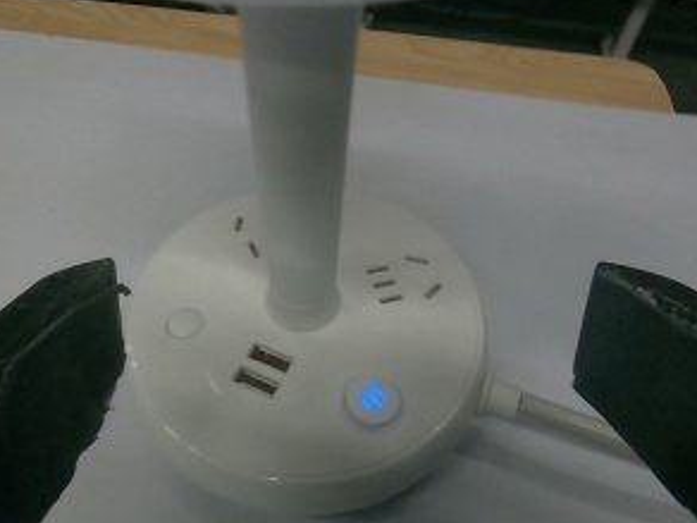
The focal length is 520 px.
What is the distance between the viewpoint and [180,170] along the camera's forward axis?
251 mm

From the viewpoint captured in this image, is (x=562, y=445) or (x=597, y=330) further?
(x=562, y=445)

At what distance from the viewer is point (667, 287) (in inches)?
3.28

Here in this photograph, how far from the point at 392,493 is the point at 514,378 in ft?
0.224

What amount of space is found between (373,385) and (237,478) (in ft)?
0.147

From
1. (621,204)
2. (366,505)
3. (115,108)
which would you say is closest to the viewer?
(366,505)

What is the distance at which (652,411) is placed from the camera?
0.266ft

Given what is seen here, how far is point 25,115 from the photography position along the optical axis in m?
0.274

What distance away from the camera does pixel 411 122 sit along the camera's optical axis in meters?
0.283

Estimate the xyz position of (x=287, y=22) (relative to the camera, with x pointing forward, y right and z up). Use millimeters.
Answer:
(92, -11, 43)

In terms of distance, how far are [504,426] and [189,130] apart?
20.9cm

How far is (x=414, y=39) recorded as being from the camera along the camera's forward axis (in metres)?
0.379

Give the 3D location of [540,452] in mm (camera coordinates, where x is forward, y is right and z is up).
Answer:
(174, 61, -62)

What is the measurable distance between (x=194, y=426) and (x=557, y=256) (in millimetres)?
163

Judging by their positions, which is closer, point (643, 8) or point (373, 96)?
point (373, 96)

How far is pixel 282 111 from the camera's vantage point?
10.7cm

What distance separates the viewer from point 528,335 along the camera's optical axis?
20.1 centimetres

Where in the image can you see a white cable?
(554, 414)
